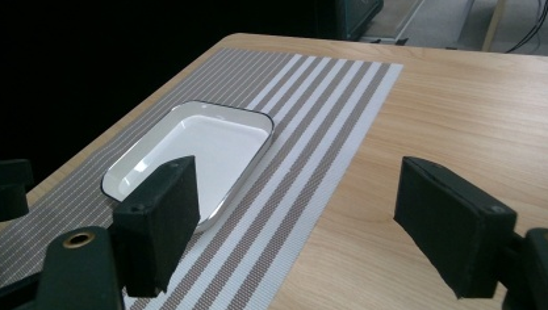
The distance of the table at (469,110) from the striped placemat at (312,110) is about 6.0 inches.
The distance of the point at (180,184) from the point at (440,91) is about 11.9 inches.
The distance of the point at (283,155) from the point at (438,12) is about 74.5 inches.
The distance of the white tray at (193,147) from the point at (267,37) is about 10.0 inches.
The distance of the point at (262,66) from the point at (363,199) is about 10.2 inches.
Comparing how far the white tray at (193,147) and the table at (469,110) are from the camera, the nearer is the table.
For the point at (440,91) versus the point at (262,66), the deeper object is the point at (262,66).
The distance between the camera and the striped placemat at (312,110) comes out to 12.6 inches.
